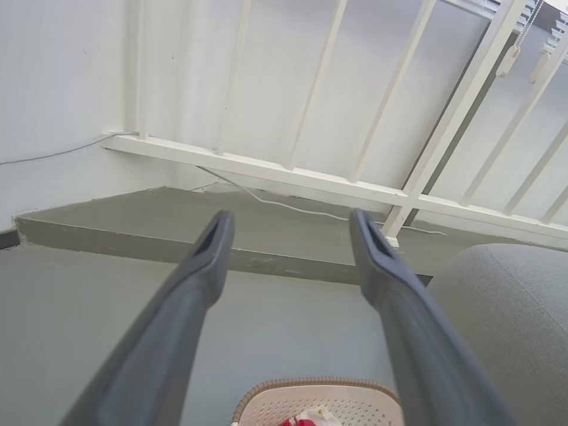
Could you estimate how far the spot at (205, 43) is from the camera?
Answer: 29.1 inches.
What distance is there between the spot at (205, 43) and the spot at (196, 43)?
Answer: About 1.2 inches, straight-line.
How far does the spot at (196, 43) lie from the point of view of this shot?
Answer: It's 28.3 inches away.
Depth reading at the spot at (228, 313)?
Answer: I'd say 26.5 inches.
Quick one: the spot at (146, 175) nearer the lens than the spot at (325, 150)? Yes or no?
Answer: Yes
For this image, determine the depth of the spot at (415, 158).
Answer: Around 43.0 inches.
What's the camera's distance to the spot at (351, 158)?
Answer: 41.2 inches or so.
